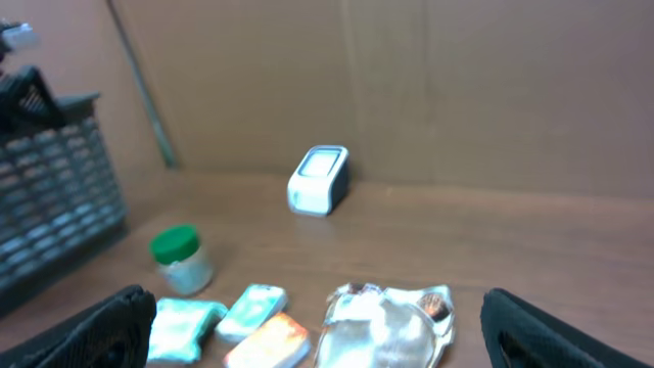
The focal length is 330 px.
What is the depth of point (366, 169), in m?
0.710
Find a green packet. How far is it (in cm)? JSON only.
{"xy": [187, 318], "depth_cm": 38.9}
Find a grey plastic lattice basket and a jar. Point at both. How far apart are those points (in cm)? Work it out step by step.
Grey plastic lattice basket: pixel (62, 205), depth ≈ 56.1 cm
Jar: pixel (178, 254), depth ≈ 44.4 cm
Offset in the image plane ≈ 25.7 cm
Depth offset = 56.1 - 44.4 = 11.7 cm
Distance = √(offset in the image plane² + depth offset²) = √(25.7² + 11.7²) = 28.2 cm
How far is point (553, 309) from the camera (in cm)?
35.1
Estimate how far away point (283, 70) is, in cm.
69.9
